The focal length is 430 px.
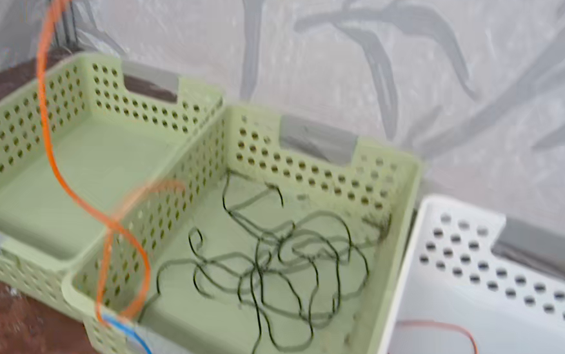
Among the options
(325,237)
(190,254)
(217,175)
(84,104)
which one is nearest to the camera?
(190,254)

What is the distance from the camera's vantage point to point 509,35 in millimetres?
468

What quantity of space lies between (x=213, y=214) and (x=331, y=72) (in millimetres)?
223

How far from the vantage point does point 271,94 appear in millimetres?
621

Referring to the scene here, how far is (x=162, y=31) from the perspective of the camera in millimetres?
673

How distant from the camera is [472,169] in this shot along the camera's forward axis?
533 millimetres

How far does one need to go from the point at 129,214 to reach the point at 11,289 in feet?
0.467

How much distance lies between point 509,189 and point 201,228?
1.082ft

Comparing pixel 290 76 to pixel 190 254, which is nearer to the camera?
pixel 190 254

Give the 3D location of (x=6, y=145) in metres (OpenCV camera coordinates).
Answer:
(-0.309, -0.035, 0.439)

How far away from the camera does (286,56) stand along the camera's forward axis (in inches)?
23.11

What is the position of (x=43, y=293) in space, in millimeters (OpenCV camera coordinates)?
(-206, 93, 335)

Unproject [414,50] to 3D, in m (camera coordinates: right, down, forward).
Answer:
(0.130, -0.121, 0.512)

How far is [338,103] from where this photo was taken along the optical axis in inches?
22.82

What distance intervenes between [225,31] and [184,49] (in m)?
0.085

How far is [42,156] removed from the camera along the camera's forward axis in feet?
1.612

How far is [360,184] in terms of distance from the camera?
1.598 feet

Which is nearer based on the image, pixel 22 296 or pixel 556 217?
pixel 22 296

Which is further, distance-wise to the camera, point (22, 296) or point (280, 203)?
point (280, 203)

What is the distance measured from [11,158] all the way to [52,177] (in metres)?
0.048

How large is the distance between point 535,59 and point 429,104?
96 millimetres

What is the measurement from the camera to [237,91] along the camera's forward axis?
0.648m

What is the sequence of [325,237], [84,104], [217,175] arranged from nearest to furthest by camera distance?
[325,237] → [217,175] → [84,104]
